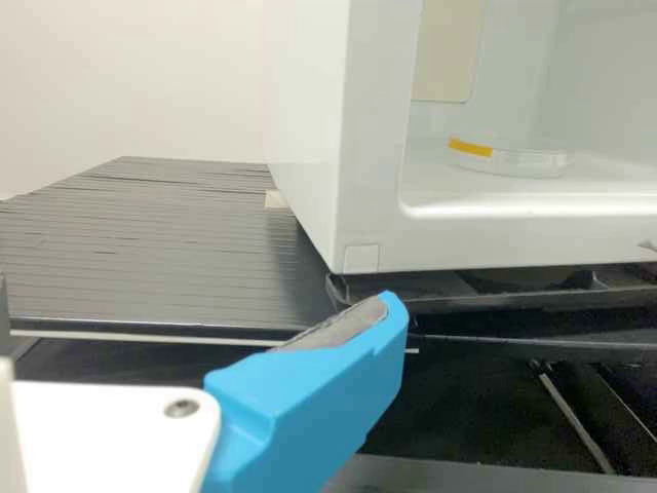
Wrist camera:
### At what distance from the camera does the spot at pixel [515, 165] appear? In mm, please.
about 318mm

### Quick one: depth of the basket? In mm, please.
I don't see the basket anywhere in the frame.

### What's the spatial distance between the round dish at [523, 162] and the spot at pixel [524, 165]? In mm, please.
about 2mm

